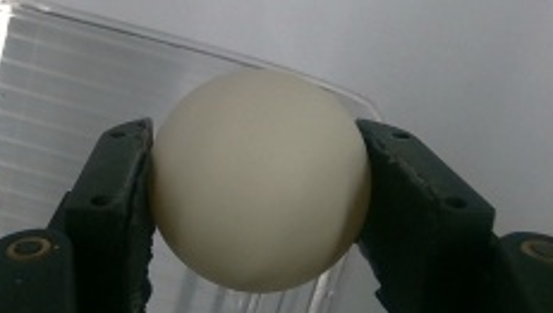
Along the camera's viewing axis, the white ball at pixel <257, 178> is 7.6 cm out.
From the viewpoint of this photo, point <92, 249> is 6.3 cm away.
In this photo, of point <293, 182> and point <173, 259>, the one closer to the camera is point <293, 182>.
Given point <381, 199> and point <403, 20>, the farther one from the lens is point <403, 20>.
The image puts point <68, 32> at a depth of 19.9 cm.
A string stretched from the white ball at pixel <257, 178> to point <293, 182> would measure 0.5 cm.
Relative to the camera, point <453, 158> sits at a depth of 23.7 cm.
